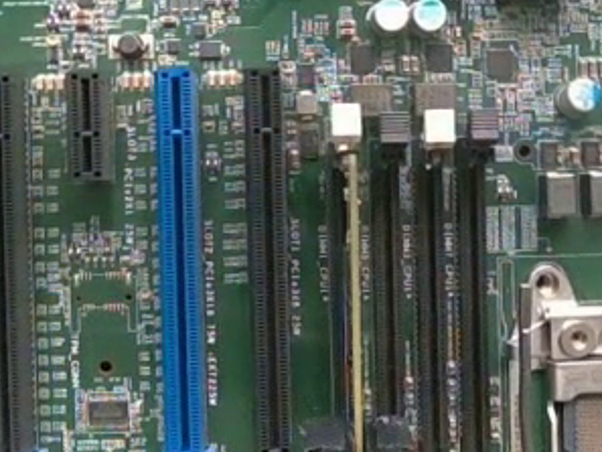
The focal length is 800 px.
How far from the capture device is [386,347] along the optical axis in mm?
192

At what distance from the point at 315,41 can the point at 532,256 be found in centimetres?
7.4

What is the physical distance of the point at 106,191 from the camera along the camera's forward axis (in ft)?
0.626

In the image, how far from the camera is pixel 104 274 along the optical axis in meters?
0.192

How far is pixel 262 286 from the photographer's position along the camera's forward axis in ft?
0.617

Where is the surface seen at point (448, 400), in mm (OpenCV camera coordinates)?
(35, 41, 193)

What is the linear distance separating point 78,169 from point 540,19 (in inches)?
4.57

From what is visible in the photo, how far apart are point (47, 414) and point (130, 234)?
0.156 feet

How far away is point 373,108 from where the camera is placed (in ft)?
0.612

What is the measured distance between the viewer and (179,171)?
18.4cm

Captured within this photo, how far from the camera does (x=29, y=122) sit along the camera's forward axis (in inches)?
7.46

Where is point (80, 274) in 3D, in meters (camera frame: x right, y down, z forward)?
(-0.053, 0.011, 0.192)

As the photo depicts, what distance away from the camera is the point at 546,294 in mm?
195

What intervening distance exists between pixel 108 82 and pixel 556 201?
4.29 inches

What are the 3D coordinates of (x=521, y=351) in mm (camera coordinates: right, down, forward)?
(50, 28, 181)

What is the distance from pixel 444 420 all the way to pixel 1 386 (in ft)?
0.343

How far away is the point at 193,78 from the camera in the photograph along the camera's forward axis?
0.185m

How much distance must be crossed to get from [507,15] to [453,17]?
1.4 centimetres
